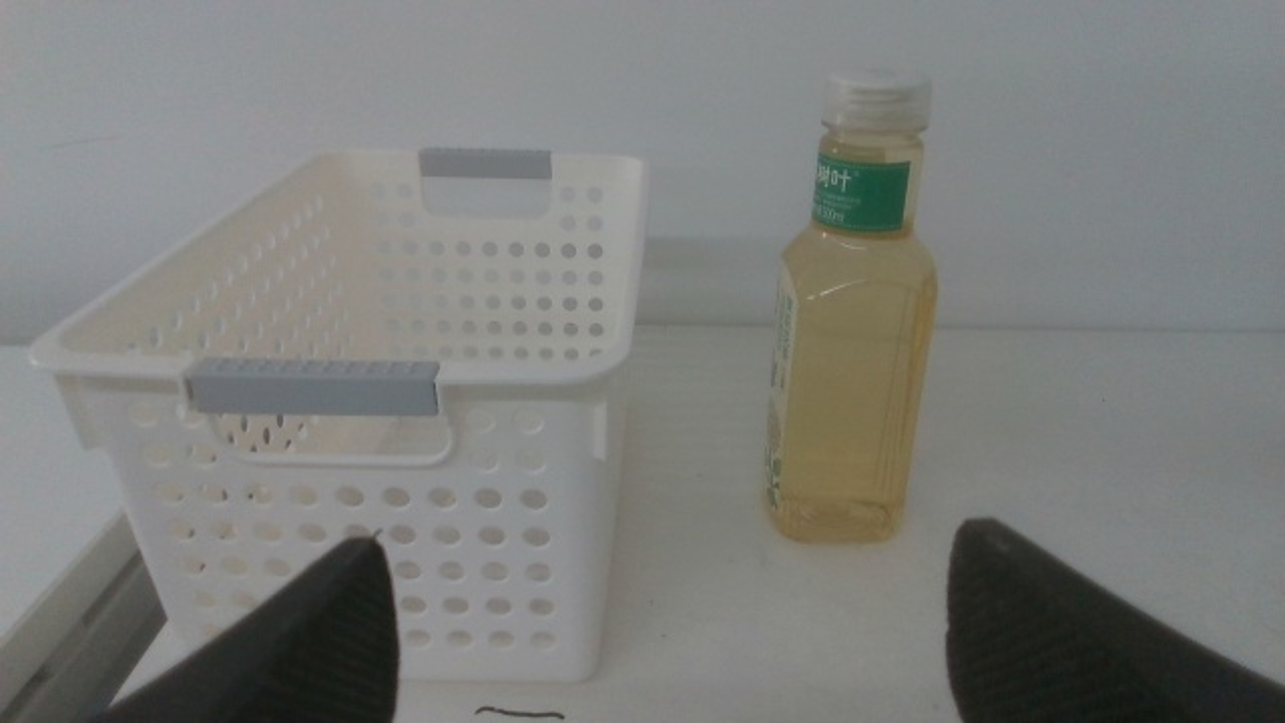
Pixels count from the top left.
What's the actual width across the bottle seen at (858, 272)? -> 6.1 centimeters
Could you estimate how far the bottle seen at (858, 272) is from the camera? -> 34.5 centimeters
